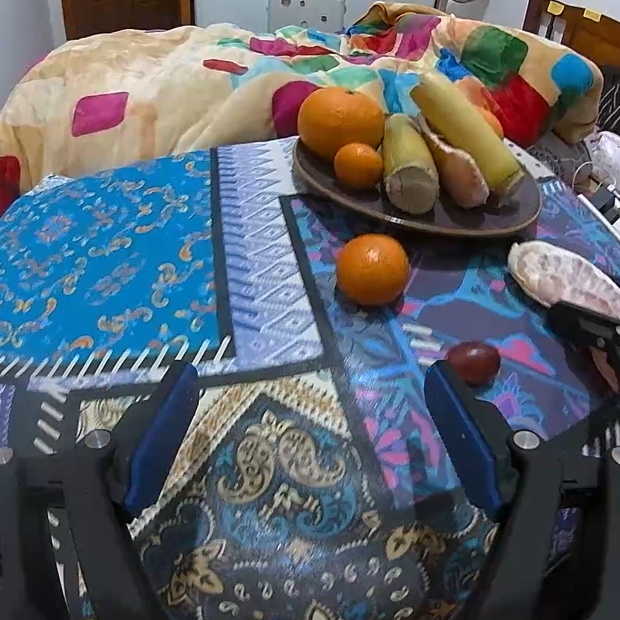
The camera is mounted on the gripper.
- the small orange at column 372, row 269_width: 4 centimetres
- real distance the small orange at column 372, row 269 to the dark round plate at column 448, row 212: 10 centimetres
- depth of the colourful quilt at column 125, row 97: 46 centimetres
